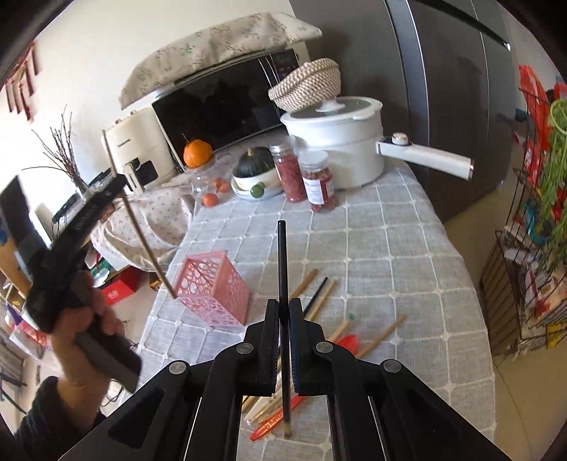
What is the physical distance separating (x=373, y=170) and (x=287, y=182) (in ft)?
0.64

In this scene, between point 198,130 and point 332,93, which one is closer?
point 332,93

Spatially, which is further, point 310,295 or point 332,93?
point 332,93

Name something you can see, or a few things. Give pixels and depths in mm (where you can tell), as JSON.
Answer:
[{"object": "grey checked tablecloth", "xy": [390, 248], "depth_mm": 336}, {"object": "black chopstick", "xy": [282, 262]}, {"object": "dark squash", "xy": [253, 166], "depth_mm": 501}, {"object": "white pot", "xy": [340, 149], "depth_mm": 386}, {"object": "red spoon", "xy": [346, 344]}]

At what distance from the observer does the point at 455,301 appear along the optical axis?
23.3 cm

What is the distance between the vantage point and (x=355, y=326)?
269 mm

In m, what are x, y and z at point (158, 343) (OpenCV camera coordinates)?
(-0.236, 0.175, 0.330)

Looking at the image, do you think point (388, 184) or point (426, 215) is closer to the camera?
point (426, 215)

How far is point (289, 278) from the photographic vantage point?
35.8cm

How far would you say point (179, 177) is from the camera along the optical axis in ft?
2.10

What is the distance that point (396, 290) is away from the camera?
28.4 cm

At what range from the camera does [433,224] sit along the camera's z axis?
0.33 metres

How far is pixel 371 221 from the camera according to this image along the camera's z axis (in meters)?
0.39

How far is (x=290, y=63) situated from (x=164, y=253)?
2.557 feet

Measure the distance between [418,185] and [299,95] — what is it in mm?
323

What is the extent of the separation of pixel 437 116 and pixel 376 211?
33.0cm

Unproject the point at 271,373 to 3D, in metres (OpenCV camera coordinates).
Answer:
(-0.005, 0.045, 0.071)

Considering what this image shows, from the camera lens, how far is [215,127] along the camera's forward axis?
54.9 centimetres
